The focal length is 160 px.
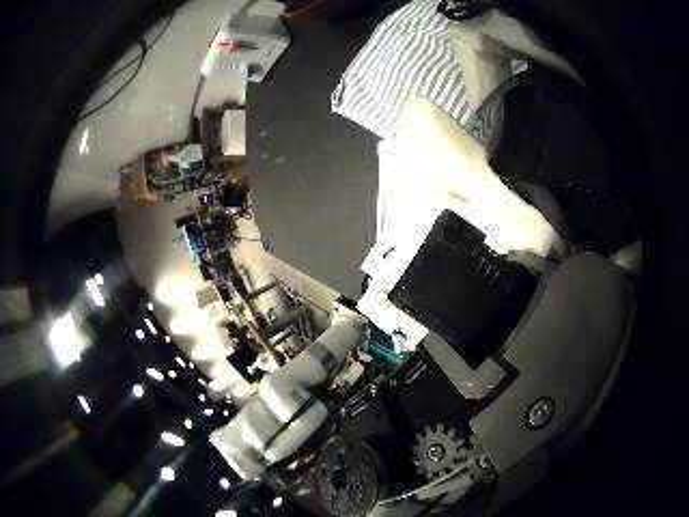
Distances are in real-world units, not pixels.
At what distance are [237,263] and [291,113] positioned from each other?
5110mm

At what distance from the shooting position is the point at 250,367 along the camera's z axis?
132.3cm

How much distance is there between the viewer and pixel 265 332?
164.4cm

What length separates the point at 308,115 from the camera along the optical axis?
243 mm

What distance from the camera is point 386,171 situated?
0.194m

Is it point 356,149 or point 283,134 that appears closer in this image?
point 356,149

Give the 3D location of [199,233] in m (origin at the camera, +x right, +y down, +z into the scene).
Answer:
(-3.626, -0.542, 3.281)

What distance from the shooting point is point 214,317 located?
172.65 inches

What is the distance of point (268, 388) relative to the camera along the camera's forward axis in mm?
281

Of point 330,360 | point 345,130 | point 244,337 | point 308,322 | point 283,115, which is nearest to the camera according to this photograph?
point 345,130

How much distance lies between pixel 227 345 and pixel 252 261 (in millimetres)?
3856

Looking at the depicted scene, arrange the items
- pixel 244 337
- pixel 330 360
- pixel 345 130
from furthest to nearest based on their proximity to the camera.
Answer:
pixel 244 337, pixel 330 360, pixel 345 130

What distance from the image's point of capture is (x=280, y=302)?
288.3 cm

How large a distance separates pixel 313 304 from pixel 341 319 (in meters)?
1.684

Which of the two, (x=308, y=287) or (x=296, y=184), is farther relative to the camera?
(x=308, y=287)

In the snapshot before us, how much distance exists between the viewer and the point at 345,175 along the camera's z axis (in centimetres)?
24.7

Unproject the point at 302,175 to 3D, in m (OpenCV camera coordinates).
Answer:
(-0.080, -0.164, 0.311)

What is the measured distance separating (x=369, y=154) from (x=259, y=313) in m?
5.099

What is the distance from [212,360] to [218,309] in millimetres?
2144

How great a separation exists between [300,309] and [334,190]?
204.8 cm

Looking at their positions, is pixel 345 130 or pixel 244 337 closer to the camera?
pixel 345 130

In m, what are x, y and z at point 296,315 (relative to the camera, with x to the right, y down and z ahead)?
(-0.588, 0.787, 1.996)

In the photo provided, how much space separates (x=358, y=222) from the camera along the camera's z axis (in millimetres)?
265
